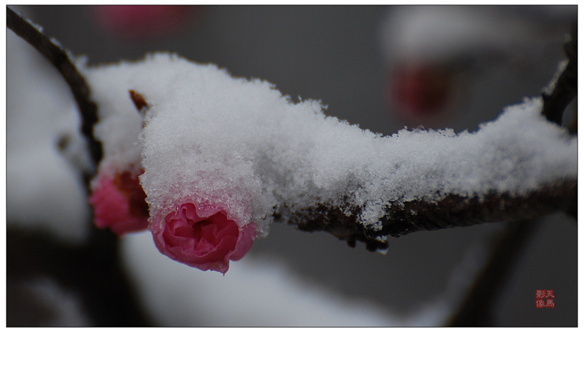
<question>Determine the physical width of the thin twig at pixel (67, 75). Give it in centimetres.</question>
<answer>0.3 centimetres.</answer>
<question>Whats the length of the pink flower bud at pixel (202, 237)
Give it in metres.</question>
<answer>0.017 metres.</answer>
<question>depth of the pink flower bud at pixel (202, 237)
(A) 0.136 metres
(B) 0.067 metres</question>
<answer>B</answer>
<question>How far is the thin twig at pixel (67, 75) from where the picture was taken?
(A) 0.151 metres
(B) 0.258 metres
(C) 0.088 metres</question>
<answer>C</answer>
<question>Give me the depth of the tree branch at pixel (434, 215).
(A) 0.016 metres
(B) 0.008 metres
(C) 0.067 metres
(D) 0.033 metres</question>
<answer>C</answer>
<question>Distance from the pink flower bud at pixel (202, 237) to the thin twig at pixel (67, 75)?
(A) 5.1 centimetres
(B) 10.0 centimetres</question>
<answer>A</answer>
